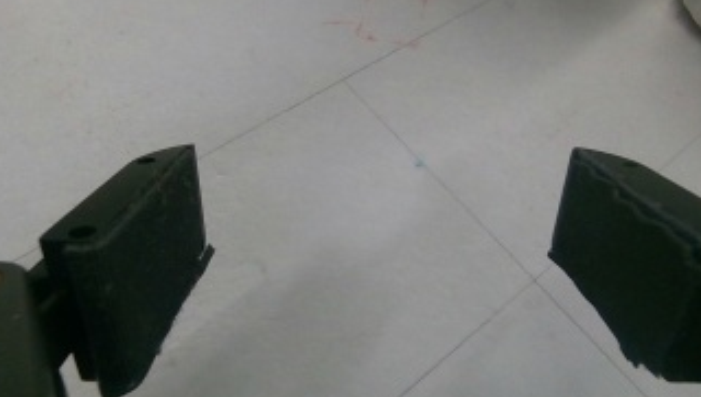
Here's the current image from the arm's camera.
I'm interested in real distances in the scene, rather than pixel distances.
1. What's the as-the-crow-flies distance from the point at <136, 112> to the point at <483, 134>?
~11.7 centimeters
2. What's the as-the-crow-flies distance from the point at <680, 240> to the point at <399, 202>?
~8.5 centimeters
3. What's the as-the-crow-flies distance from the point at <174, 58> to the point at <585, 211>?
~14.4 centimeters
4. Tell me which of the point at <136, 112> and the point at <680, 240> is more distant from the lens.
the point at <136, 112>
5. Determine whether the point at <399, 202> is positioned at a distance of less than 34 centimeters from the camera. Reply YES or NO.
YES
